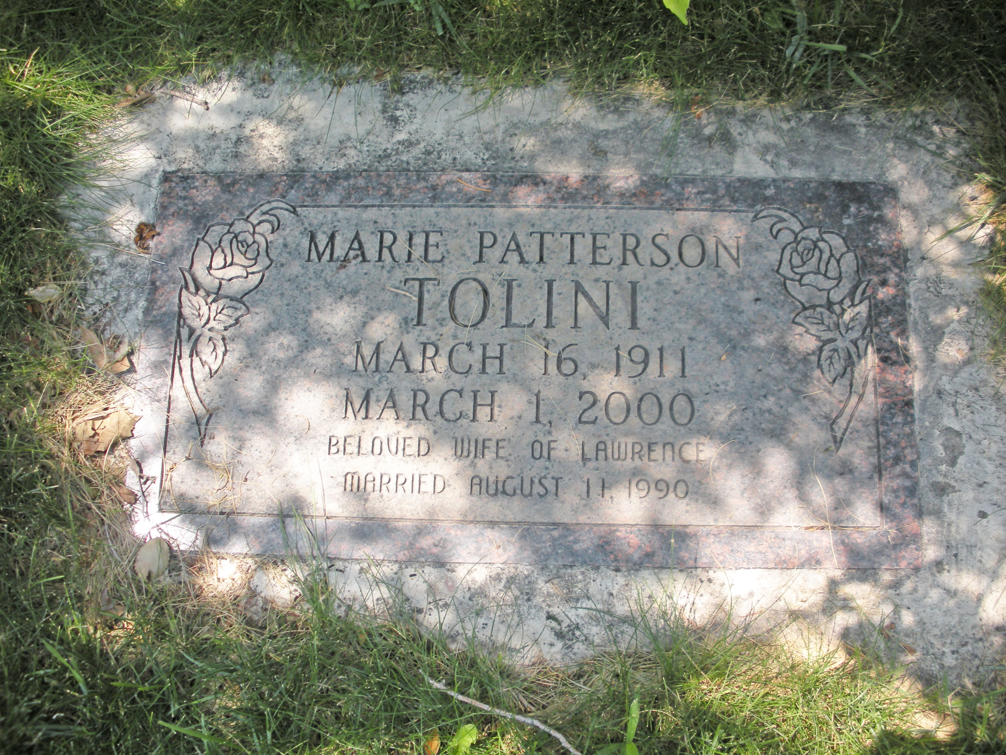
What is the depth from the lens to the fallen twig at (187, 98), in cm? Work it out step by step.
Edges: (157, 89), (209, 108)
True size parallel to the image plane ≈ 4.7 cm
Size in pixels = √((209 - 157)² + (108 - 89)²) = 55 px
Focal length ≈ 1020 px
Depth = focal length · true size / size in pixels = 1020 · 4.7 / 55 = 87.2 cm
